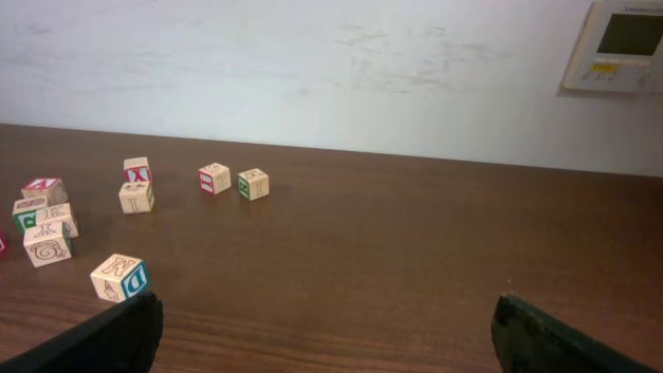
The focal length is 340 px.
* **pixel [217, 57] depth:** 0.575 meters
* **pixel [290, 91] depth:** 0.596 meters
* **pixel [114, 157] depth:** 0.549 meters
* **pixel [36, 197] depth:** 0.381 meters
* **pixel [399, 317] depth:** 0.308 meters
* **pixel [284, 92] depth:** 0.597 meters
